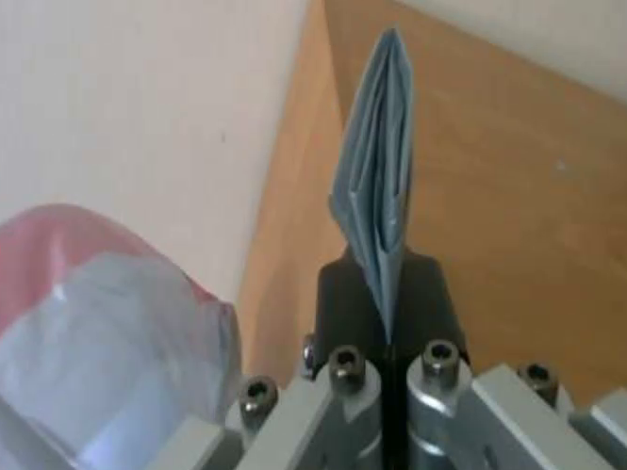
point (340, 26) depth (centimetres): 33.0
point (533, 181) distance from point (381, 237) (centimetres): 19.7
distance to point (182, 67) minus distance to point (381, 237) (centimetres): 31.7
point (112, 0) z distance from camera (centimetres): 39.9
distance from camera to point (481, 197) (centimetres): 24.3
depth at point (533, 181) (centimetres): 27.3
point (573, 107) camera range (centimetres): 37.7
